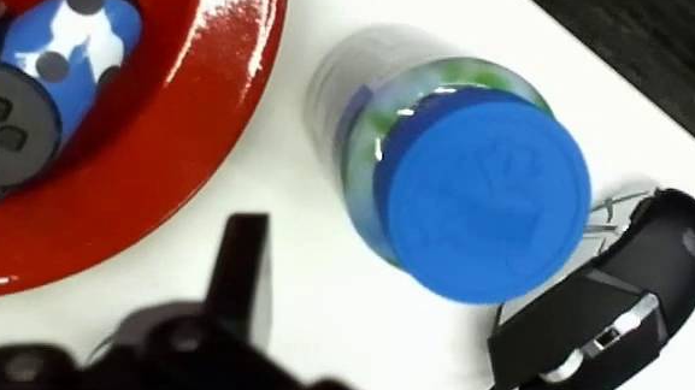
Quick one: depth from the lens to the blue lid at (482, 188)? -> 24.5 cm
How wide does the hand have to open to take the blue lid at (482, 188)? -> 6.2 cm
